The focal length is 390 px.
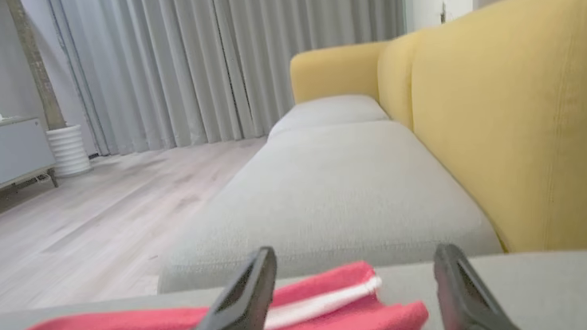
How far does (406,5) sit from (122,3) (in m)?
2.32

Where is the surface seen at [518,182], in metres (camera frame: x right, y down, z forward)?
(0.335, 0.024, 0.553)

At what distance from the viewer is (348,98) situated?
2494mm

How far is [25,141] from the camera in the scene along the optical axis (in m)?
2.74

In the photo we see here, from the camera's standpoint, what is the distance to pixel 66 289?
4.464 ft

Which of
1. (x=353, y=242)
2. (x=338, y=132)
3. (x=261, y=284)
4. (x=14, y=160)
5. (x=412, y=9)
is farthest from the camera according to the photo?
(x=412, y=9)

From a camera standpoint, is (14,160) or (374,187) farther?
(14,160)

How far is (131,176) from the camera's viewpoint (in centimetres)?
295.2

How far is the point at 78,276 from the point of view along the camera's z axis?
1.45 m

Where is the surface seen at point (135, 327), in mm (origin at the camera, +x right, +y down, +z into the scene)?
(-119, 123, 301)

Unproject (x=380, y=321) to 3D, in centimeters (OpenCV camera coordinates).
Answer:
(6.1, 11.2, 26.5)

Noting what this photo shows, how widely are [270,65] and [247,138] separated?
2.200 feet

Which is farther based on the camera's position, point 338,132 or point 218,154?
point 218,154

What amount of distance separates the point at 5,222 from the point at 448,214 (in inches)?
96.93

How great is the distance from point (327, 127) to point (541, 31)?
0.96 m

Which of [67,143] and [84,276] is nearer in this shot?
[84,276]

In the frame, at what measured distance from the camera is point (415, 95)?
1.48m

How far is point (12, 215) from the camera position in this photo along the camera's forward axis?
239.0 cm

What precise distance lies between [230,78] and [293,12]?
2.518ft

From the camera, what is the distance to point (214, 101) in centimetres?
375.6

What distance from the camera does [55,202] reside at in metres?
2.53

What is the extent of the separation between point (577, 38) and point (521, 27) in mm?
122

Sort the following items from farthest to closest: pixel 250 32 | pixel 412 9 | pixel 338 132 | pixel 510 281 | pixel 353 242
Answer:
pixel 250 32 → pixel 412 9 → pixel 338 132 → pixel 353 242 → pixel 510 281
